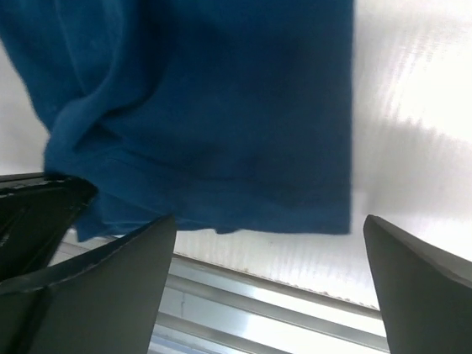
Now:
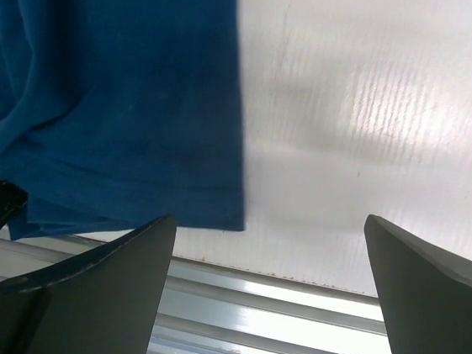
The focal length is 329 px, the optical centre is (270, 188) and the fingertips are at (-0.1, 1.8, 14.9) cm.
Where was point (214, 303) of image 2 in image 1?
[235, 312]
